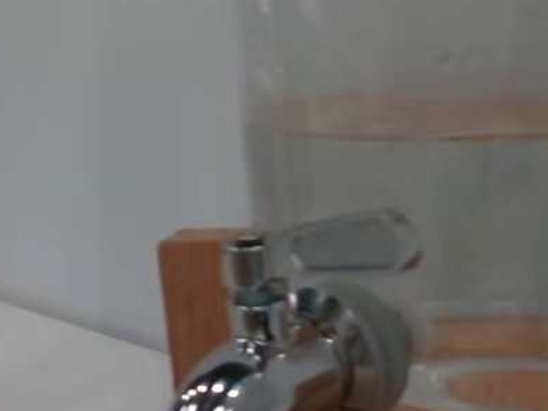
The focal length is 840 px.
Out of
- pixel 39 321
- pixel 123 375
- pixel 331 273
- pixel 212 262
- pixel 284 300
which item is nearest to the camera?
pixel 331 273

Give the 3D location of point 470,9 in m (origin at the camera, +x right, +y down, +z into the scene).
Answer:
(0.040, -0.040, 0.171)

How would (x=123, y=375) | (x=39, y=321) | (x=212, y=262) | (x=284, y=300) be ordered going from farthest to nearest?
(x=39, y=321) > (x=123, y=375) > (x=212, y=262) > (x=284, y=300)

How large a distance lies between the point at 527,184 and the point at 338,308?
0.167ft

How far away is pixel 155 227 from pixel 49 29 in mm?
142

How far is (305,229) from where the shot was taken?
6.23 inches

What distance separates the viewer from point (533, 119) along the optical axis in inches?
6.77

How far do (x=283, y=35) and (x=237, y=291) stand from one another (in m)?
0.06

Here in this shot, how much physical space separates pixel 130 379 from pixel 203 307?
0.903 feet

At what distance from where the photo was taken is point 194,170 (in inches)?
19.04

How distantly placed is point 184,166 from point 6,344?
0.692ft

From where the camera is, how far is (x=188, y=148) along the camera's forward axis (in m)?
0.48

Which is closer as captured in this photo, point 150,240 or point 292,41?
point 292,41

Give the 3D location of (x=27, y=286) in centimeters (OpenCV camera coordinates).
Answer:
(-18.5, 6.1, 64.8)

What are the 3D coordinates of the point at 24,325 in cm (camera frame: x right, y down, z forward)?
(-18.4, 8.9, 63.4)

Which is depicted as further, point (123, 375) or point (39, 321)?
point (39, 321)

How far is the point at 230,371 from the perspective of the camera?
175mm

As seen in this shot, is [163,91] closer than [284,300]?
No

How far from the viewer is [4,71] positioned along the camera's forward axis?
59.4 cm

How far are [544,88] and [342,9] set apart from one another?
46 mm

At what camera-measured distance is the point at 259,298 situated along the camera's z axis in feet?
0.57

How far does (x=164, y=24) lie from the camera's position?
47.0 cm

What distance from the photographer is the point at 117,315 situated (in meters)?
0.58
